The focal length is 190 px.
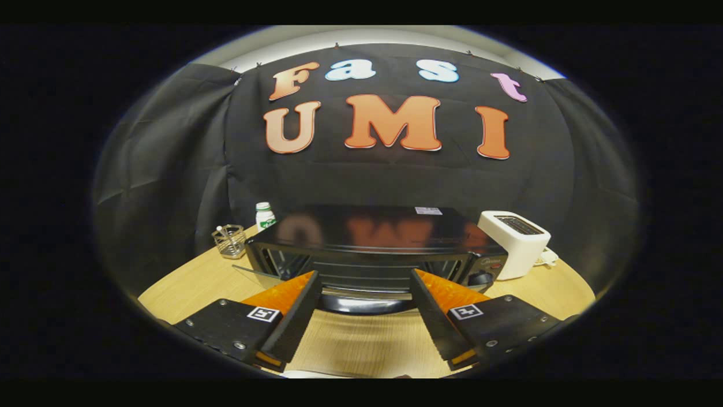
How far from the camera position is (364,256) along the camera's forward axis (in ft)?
0.726

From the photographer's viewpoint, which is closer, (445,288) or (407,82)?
(445,288)

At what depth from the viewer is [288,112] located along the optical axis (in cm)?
68.4

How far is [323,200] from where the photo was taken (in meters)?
0.786

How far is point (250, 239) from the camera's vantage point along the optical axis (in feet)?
0.780

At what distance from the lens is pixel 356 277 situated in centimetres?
32.7

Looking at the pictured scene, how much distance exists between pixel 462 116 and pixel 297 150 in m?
0.683

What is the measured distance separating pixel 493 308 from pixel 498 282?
1.375ft

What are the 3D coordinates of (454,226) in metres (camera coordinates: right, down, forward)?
(0.167, 0.046, 0.306)

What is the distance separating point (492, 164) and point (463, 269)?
617 millimetres

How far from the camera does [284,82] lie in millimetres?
639

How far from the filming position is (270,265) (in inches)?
9.82

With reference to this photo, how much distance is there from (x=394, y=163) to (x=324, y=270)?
0.510 m

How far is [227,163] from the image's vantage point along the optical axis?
2.687ft

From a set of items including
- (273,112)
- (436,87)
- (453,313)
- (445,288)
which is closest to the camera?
(453,313)

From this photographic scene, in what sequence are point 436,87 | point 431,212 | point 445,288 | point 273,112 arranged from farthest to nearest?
1. point 273,112
2. point 436,87
3. point 431,212
4. point 445,288

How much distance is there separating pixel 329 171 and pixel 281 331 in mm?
717

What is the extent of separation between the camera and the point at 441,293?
0.335ft

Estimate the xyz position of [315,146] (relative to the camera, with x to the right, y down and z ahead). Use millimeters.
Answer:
(-187, -263, 717)

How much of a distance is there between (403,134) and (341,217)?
0.470 meters

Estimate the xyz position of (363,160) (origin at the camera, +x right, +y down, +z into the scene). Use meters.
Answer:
(0.006, -0.189, 0.702)

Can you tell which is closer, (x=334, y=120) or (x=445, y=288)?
(x=445, y=288)
